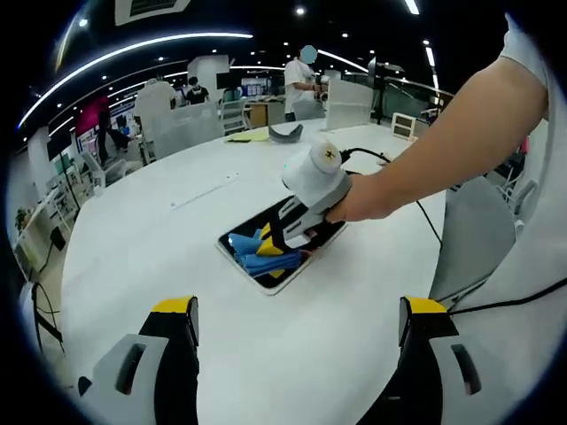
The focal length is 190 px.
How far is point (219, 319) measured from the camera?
226mm

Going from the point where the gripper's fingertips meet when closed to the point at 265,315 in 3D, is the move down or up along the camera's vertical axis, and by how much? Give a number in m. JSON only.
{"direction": "down", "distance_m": 0.088}

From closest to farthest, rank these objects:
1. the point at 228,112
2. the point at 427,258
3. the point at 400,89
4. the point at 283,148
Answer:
the point at 427,258 < the point at 283,148 < the point at 228,112 < the point at 400,89

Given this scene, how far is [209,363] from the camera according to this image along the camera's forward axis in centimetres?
16.9

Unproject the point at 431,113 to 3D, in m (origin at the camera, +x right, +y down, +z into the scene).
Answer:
(3.655, -2.744, 3.417)

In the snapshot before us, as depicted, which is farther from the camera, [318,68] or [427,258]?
[318,68]

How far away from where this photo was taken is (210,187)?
52.3 centimetres

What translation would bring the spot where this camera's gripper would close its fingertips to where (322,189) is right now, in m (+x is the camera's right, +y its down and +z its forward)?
(0.036, -0.082, 0.092)

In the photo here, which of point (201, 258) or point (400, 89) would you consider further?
point (400, 89)

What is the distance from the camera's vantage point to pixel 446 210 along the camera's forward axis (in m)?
0.45

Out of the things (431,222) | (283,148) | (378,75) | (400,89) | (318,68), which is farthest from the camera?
(318,68)

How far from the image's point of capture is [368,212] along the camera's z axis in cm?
23.1

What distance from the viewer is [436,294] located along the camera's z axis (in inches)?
9.59

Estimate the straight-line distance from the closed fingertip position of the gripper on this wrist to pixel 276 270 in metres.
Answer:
0.18

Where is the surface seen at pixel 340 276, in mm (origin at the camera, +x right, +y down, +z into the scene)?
(75, 97, 289)

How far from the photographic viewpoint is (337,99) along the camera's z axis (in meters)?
1.04

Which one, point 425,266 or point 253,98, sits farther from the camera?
point 253,98

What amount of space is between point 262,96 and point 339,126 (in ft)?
15.87

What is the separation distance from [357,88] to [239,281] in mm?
1503

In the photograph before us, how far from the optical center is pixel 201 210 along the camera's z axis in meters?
0.43

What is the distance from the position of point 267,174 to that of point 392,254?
16.77 inches

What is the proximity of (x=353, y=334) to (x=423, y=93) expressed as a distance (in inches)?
255.04

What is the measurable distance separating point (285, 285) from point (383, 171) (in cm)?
21.6

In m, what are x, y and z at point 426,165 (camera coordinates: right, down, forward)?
(0.151, -0.059, 0.170)

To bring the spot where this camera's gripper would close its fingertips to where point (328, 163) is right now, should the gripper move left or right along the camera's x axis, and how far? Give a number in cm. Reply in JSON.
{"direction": "right", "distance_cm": 3.9}

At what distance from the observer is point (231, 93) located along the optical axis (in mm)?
3016

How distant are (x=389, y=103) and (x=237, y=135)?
5617 millimetres
